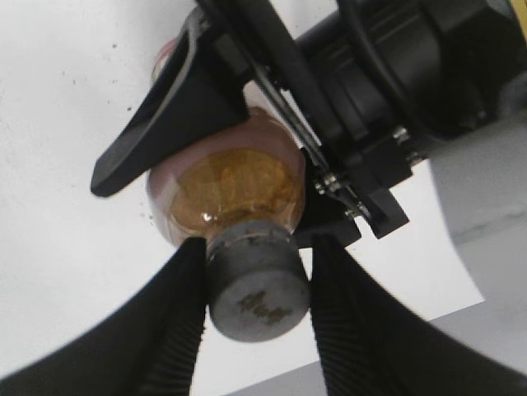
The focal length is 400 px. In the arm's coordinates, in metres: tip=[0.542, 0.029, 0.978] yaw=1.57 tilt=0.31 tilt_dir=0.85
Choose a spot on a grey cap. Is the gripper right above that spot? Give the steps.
Grey cap: pixel (258, 285)
Spot straight below the gripper: (261, 267)
Error right in the picture ~ -0.003 m
Error up in the picture ~ 0.005 m, after correcting for the viewing angle (in raw pixels, the point is below the landing spot)
Picture right, in the arm's axes = (cos(yaw), sin(yaw)) = (cos(1.57), sin(1.57)) = (0.001, 1.000)
Picture up, in the arm's axes = (-sin(yaw), cos(yaw)) = (-1.000, 0.001)
Move = error right * picture right + error up * picture up = -0.003 * (0.001, 1.000) + 0.005 * (-1.000, 0.001) = (-0.005, -0.003) m
Target = tip + move = (0.542, 0.029) + (-0.005, -0.003) = (0.537, 0.026) m
Length of the move = sqrt((-0.005)**2 + (-0.003)**2) = 0.006 m
Lined up (within 0.02 m)? 0.006 < 0.02, so yes
